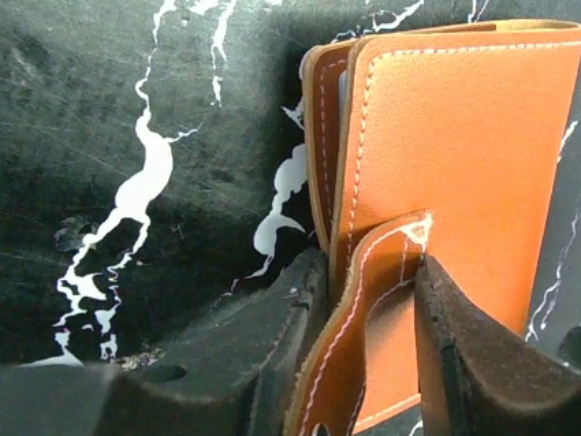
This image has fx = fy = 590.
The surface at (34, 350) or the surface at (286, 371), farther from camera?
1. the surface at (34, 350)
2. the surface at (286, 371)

1. the surface at (34, 350)

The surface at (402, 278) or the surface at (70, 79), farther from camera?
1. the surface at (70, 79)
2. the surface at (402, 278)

2. the surface at (402, 278)

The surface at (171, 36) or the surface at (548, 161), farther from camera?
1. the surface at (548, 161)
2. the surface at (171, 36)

1. the surface at (548, 161)

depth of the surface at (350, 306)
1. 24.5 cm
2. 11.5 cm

2. 11.5 cm

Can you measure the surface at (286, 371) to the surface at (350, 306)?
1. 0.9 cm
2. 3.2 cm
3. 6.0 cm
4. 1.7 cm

2. 3.2 cm

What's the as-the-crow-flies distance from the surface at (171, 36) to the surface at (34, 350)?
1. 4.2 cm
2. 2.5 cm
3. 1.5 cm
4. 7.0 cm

4. 7.0 cm

